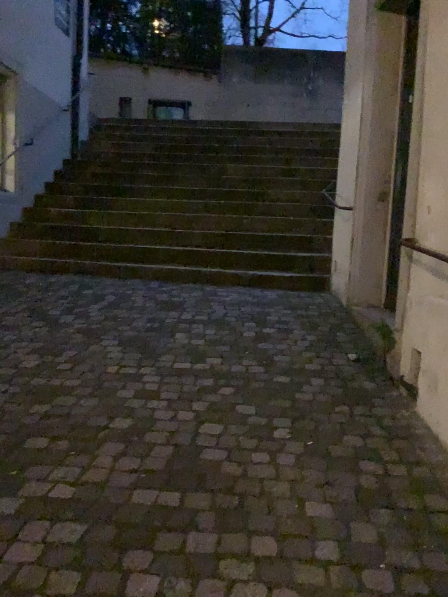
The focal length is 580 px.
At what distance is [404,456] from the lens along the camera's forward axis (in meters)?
2.30

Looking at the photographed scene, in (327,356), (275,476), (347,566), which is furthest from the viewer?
(327,356)

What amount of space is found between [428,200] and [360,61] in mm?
1956

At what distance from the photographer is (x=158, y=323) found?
395 centimetres

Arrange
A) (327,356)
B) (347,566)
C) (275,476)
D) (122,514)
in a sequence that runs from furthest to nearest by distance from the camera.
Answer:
(327,356) > (275,476) > (122,514) > (347,566)

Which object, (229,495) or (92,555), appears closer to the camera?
(92,555)

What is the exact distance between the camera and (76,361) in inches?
127

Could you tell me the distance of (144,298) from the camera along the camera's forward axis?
458cm

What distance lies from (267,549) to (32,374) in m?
1.75

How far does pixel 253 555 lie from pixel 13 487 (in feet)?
2.89

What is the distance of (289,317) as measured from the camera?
13.6ft

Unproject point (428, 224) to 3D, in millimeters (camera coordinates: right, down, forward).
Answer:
(950, -342, 2670)

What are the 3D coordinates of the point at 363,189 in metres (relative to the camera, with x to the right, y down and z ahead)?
(1.00, -0.78, 4.14)

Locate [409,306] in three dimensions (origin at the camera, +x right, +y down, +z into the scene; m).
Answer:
(0.93, 0.04, 2.90)

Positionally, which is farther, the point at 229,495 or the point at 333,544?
the point at 229,495

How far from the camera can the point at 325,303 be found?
4483 mm

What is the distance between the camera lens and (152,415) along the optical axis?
102 inches

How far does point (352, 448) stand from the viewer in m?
2.36

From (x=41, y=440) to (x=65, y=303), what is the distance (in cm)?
212

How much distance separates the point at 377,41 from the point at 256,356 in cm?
231

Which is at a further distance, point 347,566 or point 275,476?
point 275,476

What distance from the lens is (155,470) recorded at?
214cm

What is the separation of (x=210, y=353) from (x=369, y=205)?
164cm
